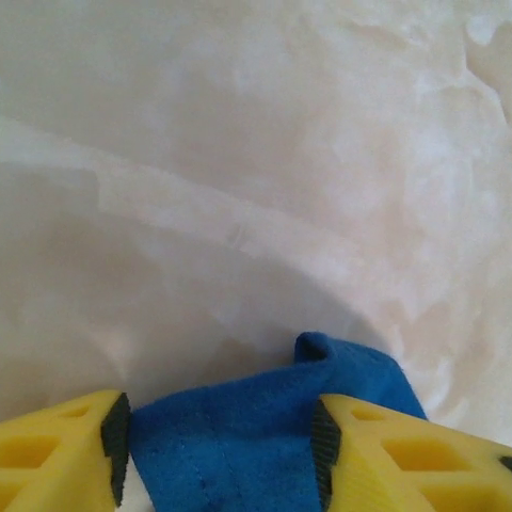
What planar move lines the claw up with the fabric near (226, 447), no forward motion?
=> 0.0 in right and 0.3 in down
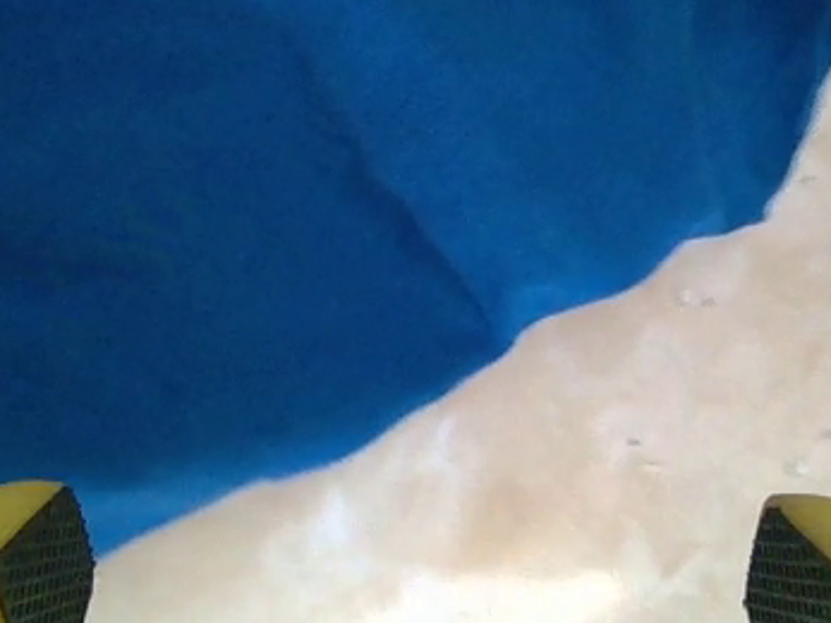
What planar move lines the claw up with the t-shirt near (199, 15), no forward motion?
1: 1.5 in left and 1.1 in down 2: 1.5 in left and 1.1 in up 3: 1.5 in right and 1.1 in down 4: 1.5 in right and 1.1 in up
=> 2
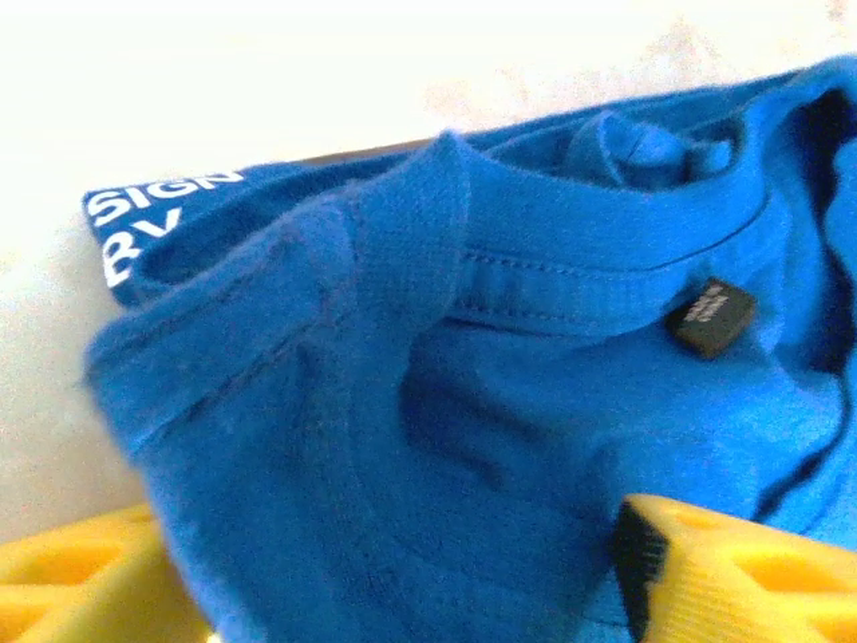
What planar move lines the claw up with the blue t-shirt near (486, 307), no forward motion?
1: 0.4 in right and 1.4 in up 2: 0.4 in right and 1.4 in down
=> 1
